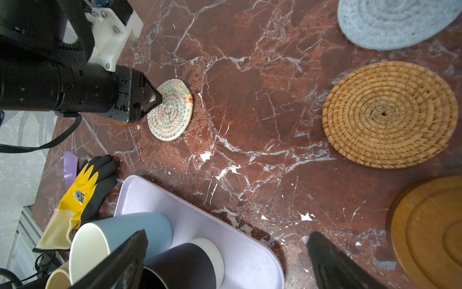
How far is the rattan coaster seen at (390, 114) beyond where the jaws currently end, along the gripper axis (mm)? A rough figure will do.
100
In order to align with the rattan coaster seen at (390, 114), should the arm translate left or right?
right
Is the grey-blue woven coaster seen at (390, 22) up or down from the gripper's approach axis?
up
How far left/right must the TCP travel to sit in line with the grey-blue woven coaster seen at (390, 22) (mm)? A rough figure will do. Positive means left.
-181
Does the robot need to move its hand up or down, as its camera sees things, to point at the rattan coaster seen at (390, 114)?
up
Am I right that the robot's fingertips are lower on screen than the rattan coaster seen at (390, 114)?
yes
